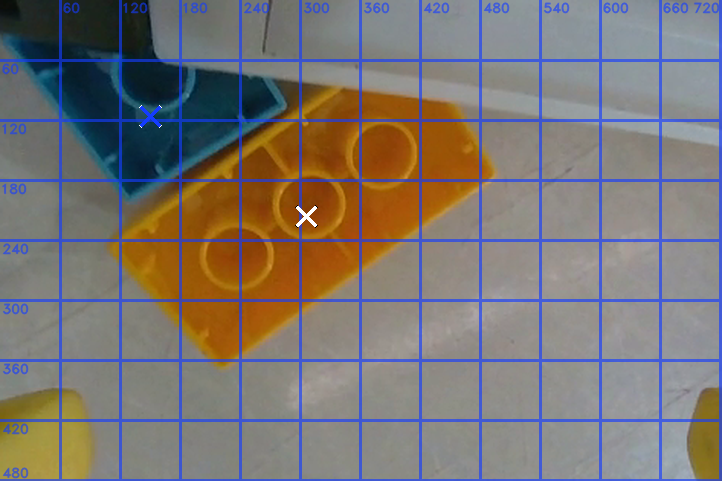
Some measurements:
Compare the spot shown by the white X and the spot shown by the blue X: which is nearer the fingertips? The spot shown by the white X.
